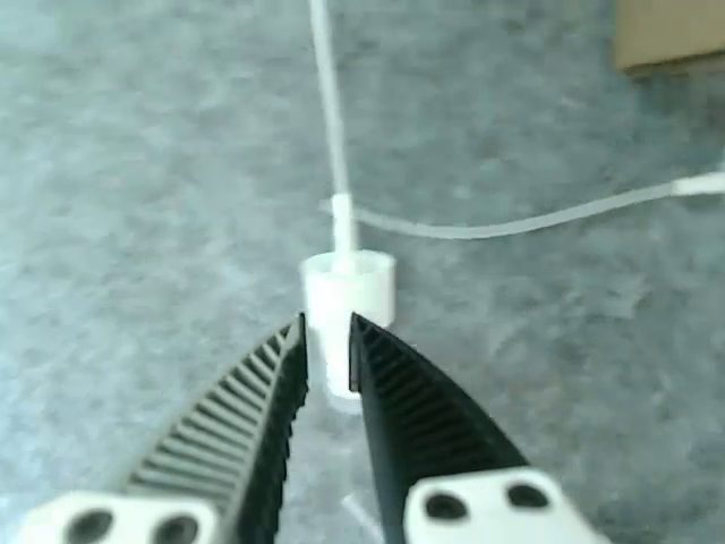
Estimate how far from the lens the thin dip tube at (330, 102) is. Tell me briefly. Roughly 12.5 cm from the viewpoint.
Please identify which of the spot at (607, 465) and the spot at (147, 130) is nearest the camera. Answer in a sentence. It's the spot at (147, 130).
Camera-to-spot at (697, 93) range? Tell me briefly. Close to 12.2 cm.
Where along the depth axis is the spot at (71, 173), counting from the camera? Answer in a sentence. It's roughly 13.4 cm from the lens.
